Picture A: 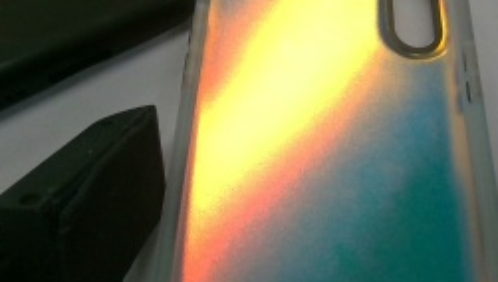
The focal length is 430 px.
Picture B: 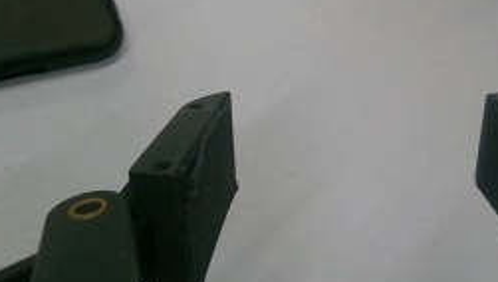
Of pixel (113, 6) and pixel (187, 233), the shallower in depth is pixel (187, 233).
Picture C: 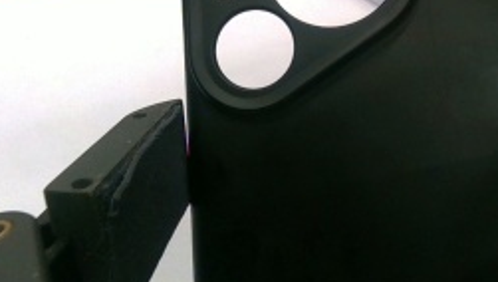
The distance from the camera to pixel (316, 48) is 8 cm.
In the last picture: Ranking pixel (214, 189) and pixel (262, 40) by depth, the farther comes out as pixel (262, 40).
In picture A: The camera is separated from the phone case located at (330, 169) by 10 cm.
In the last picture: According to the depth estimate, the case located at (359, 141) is 8 cm from the camera.
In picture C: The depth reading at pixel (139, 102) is 25 cm.
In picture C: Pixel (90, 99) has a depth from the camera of 25 cm.
